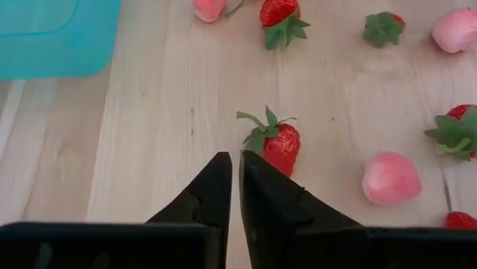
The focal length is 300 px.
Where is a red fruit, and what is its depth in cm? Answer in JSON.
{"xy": [282, 24], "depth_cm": 22.3}
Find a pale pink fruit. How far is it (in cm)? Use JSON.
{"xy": [390, 180], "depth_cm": 16.9}
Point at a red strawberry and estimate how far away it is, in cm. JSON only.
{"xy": [272, 140], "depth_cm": 18.5}
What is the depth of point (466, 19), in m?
0.200
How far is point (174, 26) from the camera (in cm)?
26.6
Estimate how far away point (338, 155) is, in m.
0.200
